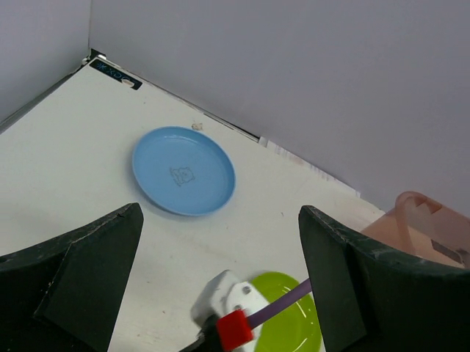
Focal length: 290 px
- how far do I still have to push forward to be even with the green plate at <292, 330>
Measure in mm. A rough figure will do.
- 23 millimetres.
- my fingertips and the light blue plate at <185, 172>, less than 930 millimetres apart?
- yes
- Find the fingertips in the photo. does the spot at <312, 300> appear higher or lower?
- In the photo, the spot at <312, 300> appears lower than the fingertips.
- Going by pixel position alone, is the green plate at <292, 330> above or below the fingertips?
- In the photo, the green plate at <292, 330> is below the fingertips.
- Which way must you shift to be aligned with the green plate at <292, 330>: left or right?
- Confirmed: right.
